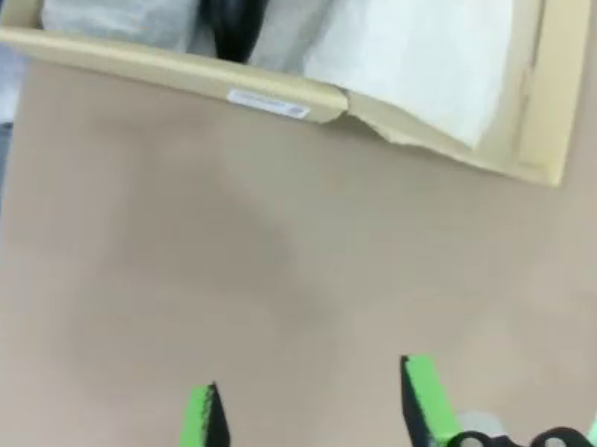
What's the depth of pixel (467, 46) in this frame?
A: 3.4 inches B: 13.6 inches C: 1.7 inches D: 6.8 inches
B
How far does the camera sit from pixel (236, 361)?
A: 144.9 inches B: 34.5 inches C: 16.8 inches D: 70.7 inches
C
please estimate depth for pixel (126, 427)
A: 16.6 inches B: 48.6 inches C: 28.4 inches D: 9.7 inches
A
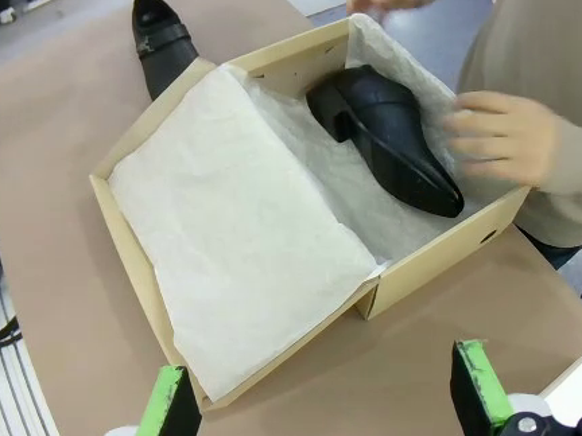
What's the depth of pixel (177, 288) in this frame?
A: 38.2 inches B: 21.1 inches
B
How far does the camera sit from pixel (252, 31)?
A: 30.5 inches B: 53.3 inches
A
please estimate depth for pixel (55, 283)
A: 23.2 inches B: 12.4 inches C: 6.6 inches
A
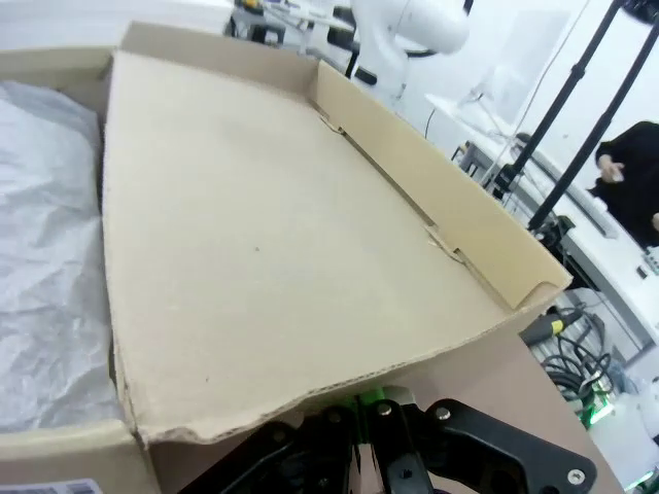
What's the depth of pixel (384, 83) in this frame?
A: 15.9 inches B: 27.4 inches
B
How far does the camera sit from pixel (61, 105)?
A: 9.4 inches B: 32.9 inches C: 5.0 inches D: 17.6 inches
A
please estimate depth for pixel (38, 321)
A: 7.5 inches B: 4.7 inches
B
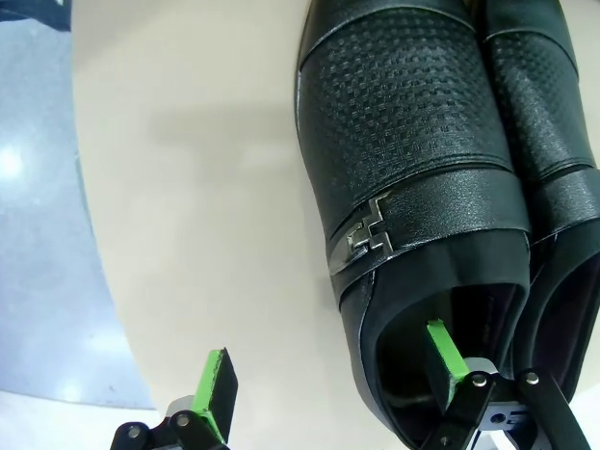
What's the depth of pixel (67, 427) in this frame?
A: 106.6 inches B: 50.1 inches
B
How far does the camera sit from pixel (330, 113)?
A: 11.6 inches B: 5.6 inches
B
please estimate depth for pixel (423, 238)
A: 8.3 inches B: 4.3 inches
B
